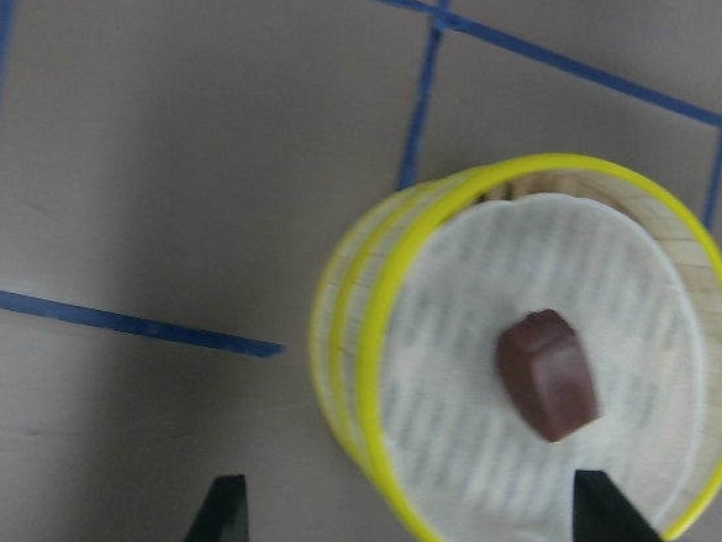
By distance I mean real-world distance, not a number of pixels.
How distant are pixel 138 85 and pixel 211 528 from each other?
0.991 ft

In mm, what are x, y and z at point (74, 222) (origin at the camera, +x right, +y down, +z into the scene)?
(-166, -28, 354)

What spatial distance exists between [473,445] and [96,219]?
250 millimetres

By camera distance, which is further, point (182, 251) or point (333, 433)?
point (333, 433)

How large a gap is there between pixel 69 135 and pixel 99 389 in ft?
0.491

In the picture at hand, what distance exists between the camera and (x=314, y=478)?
0.399 meters

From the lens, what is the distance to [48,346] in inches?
13.97

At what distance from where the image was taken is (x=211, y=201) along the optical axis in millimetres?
373

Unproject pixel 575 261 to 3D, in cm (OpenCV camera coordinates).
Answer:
(11.8, -0.5, 33.9)

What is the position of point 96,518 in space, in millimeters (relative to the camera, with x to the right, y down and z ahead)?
(-160, 150, 367)

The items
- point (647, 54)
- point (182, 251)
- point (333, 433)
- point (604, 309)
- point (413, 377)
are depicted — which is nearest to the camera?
point (413, 377)

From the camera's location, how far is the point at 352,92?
1.280 ft

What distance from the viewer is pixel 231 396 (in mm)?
383

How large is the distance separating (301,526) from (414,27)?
33.4 cm

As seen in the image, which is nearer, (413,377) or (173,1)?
(413,377)

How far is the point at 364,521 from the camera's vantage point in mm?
409

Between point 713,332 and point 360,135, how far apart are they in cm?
23.7

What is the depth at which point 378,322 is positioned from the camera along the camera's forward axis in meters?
0.273

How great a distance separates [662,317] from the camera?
1.162ft

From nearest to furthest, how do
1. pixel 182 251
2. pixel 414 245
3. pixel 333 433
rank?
pixel 414 245 < pixel 182 251 < pixel 333 433

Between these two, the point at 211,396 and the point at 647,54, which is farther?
the point at 647,54

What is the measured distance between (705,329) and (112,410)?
348mm

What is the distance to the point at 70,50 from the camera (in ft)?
1.142
